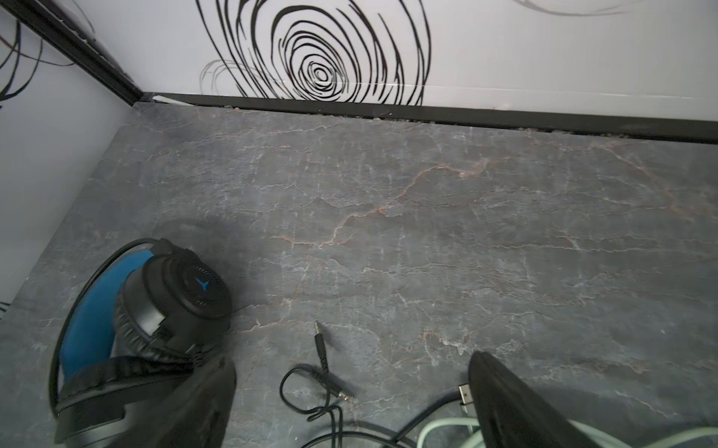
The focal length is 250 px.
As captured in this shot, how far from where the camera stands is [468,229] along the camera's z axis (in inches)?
10.05

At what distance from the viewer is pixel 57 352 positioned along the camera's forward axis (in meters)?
0.289

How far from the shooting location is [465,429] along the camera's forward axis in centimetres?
20.4

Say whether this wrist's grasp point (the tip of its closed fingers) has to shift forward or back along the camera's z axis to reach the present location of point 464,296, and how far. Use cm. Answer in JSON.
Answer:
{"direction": "forward", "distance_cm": 14.1}

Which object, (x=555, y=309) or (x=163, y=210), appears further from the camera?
(x=163, y=210)

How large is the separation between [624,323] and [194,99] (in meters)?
0.645

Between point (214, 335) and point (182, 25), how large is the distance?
0.401 m

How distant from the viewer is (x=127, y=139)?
1.463 ft

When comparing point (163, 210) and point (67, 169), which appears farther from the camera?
point (67, 169)

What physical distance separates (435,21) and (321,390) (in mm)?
363

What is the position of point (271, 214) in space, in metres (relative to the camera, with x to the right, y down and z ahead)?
(-0.101, -0.010, 0.319)

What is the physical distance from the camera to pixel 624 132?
26.2cm

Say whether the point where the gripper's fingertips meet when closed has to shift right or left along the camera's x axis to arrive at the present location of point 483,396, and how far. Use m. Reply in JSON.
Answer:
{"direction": "right", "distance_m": 0.046}

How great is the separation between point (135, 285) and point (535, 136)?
1.355 ft

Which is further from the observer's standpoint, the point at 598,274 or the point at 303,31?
the point at 303,31

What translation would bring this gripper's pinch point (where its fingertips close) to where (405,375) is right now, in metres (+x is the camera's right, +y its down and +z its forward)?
(0.050, 0.079, 0.132)

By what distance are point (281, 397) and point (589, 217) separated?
1.091 feet

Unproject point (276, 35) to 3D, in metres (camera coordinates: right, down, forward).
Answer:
(-0.098, -0.230, 0.329)

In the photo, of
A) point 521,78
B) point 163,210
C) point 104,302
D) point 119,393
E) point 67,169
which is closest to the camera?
point 119,393

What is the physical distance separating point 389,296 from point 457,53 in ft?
0.847

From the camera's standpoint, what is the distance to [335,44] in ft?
1.031

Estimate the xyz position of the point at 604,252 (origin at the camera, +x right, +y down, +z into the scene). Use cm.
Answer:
(22.4, 2.4, 22.1)

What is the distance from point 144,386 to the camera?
196 millimetres

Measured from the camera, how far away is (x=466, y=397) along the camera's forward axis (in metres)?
0.205

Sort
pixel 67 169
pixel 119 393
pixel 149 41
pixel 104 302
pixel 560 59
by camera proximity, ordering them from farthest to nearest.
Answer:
pixel 67 169, pixel 149 41, pixel 104 302, pixel 560 59, pixel 119 393

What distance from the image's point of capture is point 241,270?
302mm

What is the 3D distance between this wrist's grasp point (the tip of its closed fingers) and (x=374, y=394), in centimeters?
16.5
